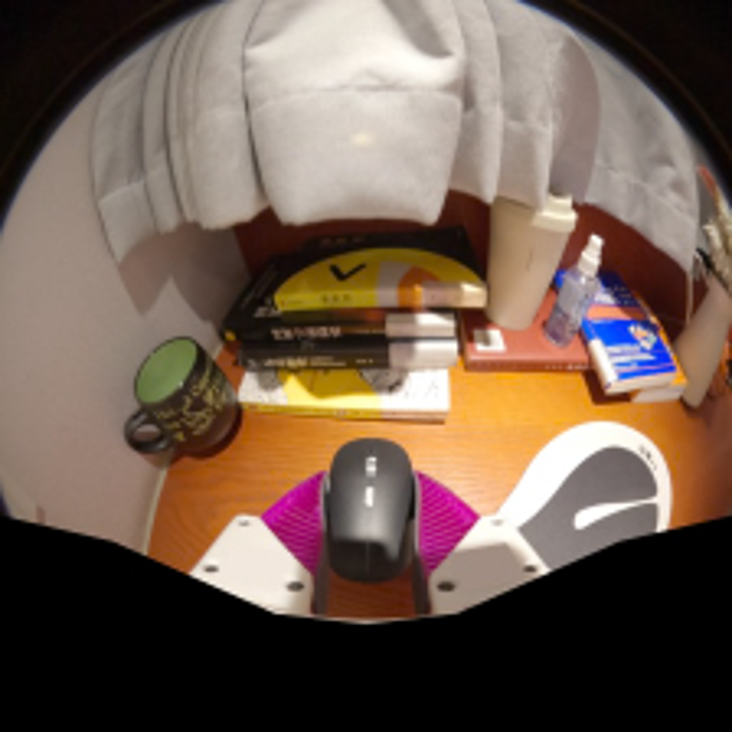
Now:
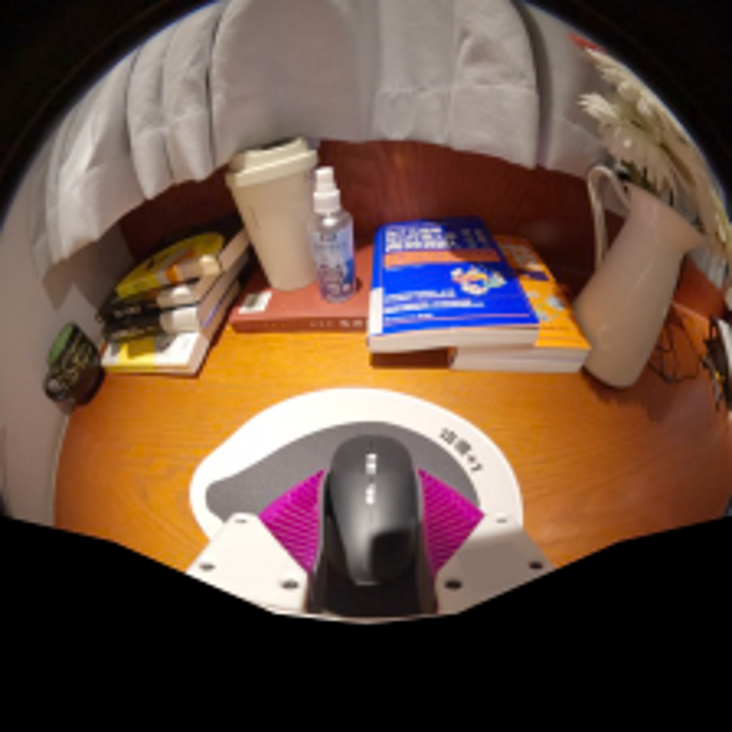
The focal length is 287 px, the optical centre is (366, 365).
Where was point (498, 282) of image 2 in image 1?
[654, 338]
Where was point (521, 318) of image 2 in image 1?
[671, 367]
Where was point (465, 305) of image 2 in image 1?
[647, 357]
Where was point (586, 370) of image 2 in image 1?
[681, 397]
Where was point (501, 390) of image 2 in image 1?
[654, 415]
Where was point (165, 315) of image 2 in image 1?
[397, 346]
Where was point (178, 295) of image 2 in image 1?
[428, 324]
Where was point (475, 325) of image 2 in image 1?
[656, 373]
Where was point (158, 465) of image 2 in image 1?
hidden
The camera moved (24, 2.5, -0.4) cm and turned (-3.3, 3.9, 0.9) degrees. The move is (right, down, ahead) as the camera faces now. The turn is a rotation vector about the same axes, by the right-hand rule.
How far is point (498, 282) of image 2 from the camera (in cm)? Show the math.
In image 1: (654, 338)
Lens distortion: too large to triangulate
Estimated depth ≈ 24.7 cm
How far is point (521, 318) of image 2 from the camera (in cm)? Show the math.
In image 1: (671, 367)
Lens distortion: too large to triangulate
Estimated depth ≈ 21.5 cm
